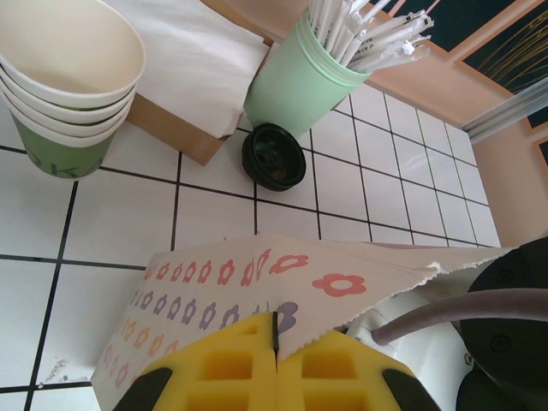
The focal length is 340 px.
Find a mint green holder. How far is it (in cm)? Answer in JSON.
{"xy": [301, 83], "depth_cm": 39.4}
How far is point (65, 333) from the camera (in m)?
0.284
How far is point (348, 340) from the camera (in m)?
0.075
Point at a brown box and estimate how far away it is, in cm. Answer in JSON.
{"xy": [169, 128], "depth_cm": 37.0}
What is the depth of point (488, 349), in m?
0.106
